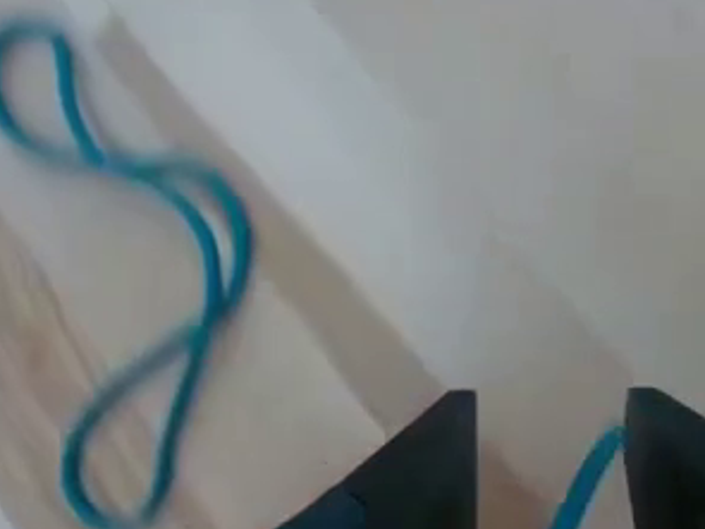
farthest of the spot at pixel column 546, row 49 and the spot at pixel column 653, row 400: the spot at pixel column 546, row 49
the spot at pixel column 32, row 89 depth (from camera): 7.7 inches
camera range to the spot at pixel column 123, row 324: 7.1 inches
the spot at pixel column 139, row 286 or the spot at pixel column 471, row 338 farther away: the spot at pixel column 139, row 286
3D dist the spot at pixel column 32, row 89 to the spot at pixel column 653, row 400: 6.4 inches
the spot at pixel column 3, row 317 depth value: 7.8 inches
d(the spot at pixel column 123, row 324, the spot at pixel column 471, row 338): 3.2 inches
